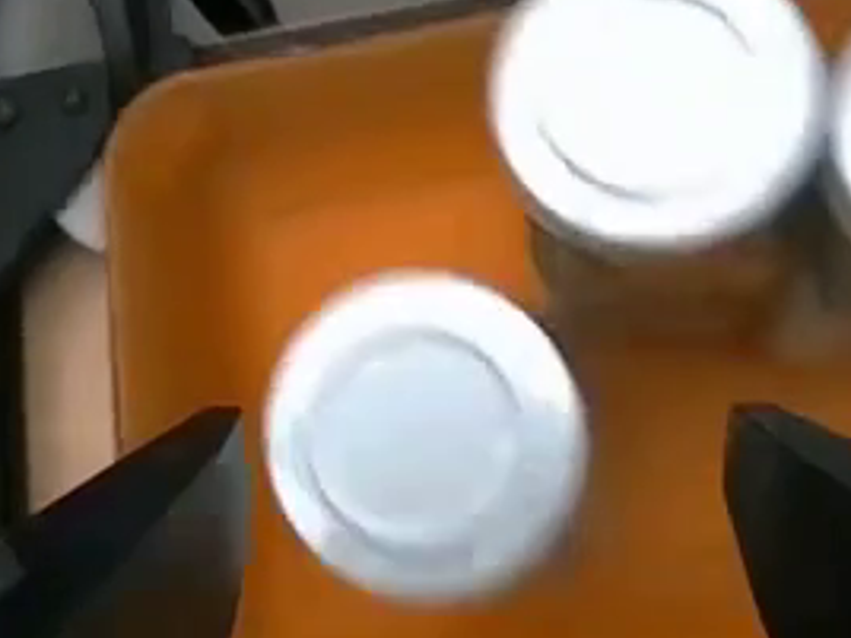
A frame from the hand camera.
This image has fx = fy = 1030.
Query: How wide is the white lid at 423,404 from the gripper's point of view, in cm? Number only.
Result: 4.5
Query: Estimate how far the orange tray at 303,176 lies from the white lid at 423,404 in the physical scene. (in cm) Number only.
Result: 11.9
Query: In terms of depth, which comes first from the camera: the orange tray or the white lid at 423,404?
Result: white lid
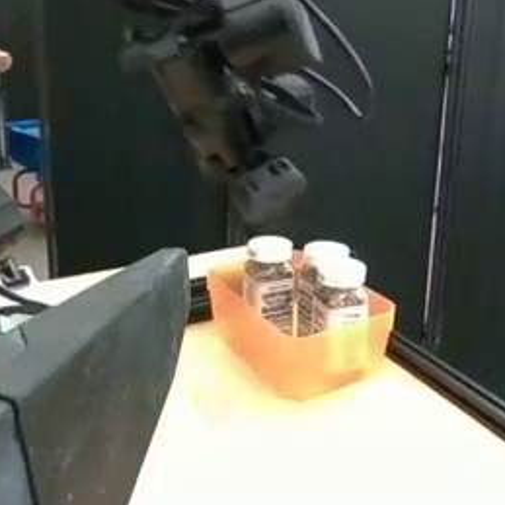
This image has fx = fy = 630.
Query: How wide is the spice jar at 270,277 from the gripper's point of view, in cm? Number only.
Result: 4.9
